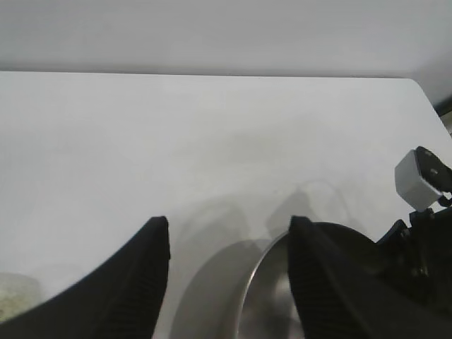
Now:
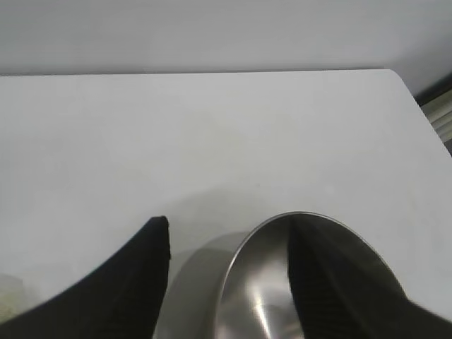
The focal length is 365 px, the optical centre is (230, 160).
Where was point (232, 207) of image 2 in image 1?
[250, 212]
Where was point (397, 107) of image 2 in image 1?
[417, 117]
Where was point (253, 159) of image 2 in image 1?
[272, 163]
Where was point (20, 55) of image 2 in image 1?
[41, 47]
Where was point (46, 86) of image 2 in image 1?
[67, 80]
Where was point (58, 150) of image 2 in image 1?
[76, 146]
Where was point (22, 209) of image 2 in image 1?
[39, 205]
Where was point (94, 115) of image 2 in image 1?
[114, 111]
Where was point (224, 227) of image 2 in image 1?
[242, 233]
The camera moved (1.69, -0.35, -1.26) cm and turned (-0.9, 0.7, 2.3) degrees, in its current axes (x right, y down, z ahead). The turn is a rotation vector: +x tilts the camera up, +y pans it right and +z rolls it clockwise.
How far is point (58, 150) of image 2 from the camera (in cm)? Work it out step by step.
In image 1: (76, 146)
Lens distortion: small
Corrected for the turn = (76, 146) rotated by (0.9, -0.7, -2.3) degrees = (70, 146)
Shift in x = 70 − 58 = 12 px
Pixels from centre = 70 − 230 = -160 px
Depth = (focal length × move right − pixels from centre × move ahead) / shift = (365 × 1.69 − (-160) × (-1.26)) / 12 = (616.85 − 201.6) / 12 = 415.25 / 12 = 34.6 cm
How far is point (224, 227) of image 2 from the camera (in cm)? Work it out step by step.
In image 1: (242, 233)
Lens distortion: small
Corrected for the turn = (242, 233) rotated by (0.9, -0.7, -2.3) degrees = (240, 227)
Shift in x = 240 − 224 = 16 px
Pixels from centre = 240 − 230 = 10 px
Depth = (focal length × move right − pixels from centre × move ahead) / shift = (365 × 1.69 − 10 × (-1.26)) / 16 = (616.85 − (-12.6)) / 16 = 629.45 / 16 = 39.3 cm
